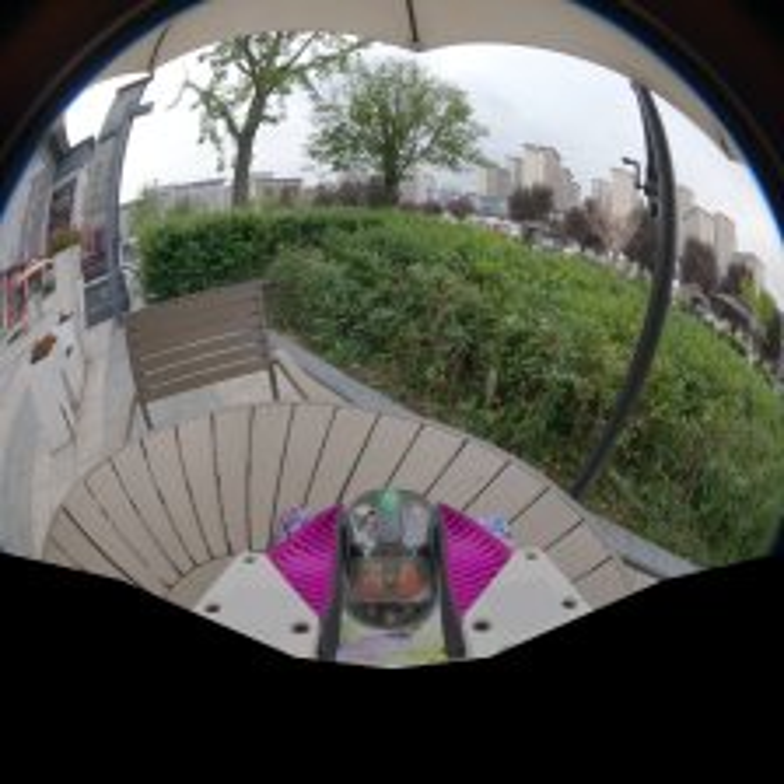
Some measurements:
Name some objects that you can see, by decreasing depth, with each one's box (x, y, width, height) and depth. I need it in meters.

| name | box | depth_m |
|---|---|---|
| brown slatted chair | [126, 280, 178, 150] | 0.803 |
| floral patterned cloth | [273, 508, 241, 42] | 0.313 |

